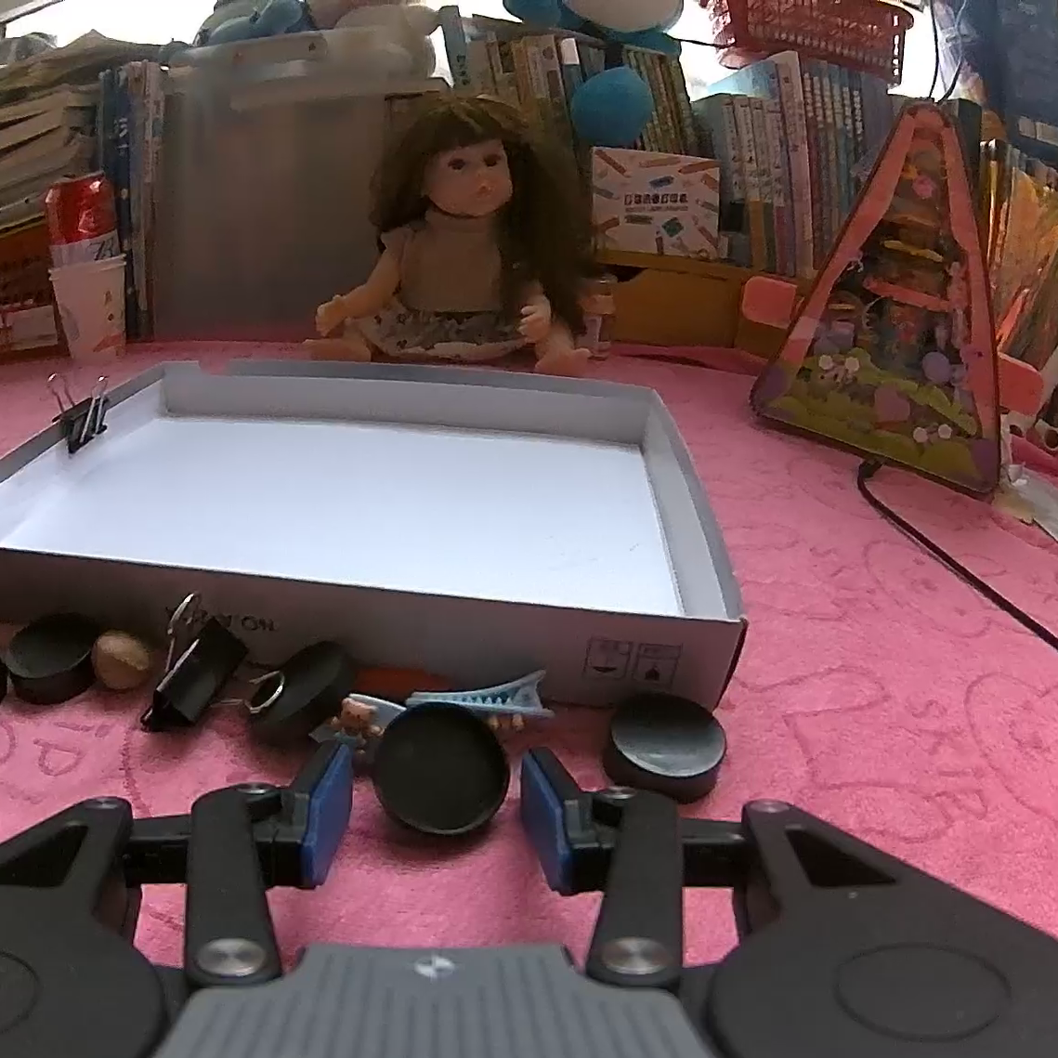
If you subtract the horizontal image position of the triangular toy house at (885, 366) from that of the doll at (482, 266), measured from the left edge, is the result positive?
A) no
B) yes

A) no

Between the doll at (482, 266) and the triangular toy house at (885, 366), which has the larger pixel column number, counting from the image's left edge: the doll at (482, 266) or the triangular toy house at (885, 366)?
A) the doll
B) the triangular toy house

B) the triangular toy house

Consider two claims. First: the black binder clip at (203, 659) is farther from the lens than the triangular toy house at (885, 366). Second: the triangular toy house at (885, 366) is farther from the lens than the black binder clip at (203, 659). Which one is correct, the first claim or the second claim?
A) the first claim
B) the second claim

B) the second claim

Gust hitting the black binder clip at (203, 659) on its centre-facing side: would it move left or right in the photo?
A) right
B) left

B) left

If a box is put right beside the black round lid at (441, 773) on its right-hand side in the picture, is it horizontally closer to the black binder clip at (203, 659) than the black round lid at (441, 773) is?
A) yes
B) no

B) no

